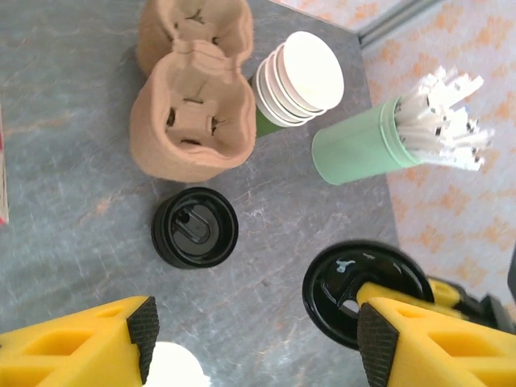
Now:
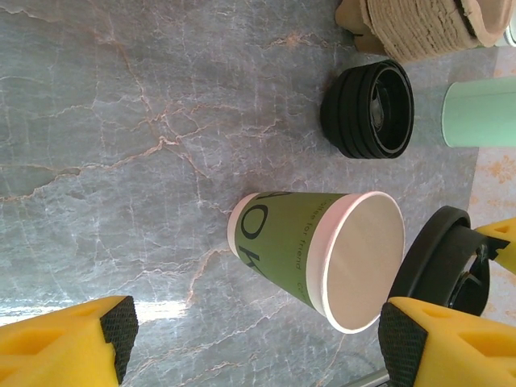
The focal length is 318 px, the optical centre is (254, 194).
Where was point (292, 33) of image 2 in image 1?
[100, 201]
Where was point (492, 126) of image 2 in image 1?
[352, 165]
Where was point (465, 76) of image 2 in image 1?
[331, 118]
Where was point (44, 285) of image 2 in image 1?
out of view
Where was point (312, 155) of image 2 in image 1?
[161, 279]
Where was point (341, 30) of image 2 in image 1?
hidden
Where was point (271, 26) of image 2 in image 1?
[75, 208]
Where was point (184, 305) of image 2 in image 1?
out of view
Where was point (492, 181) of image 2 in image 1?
[412, 187]
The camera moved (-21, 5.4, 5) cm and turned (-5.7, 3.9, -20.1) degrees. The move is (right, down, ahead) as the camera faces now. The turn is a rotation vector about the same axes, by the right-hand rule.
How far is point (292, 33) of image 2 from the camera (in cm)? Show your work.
Same point in image 1: (100, 201)
Lens distortion: small
With the camera's turn undone = (100, 201) rotated by (5.7, -3.9, 20.1) degrees = (84, 110)
Disparity in x = 84 - 292 = -208 px
Pixels from centre = 84 - 254 = -170 px
Depth = (focal length * move right - pixels from centre * move ahead) / disparity = (318 * (-21) - (-170) * 5) / (-208) = (-6678 - (-850)) / (-208) = -5828 / (-208) = 28.0 cm
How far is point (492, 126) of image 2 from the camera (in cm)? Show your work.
Same point in image 1: (352, 165)
Lens distortion: small
With the camera's turn undone = (352, 165) rotated by (5.7, -3.9, 20.1) degrees = (339, 166)
Disparity in x = 339 - 492 = -153 px
Pixels from centre = 339 - 254 = 85 px
Depth = (focal length * move right - pixels from centre * move ahead) / disparity = (318 * (-21) - 85 * 5) / (-153) = (-6678 - 425) / (-153) = -7103 / (-153) = 46.4 cm
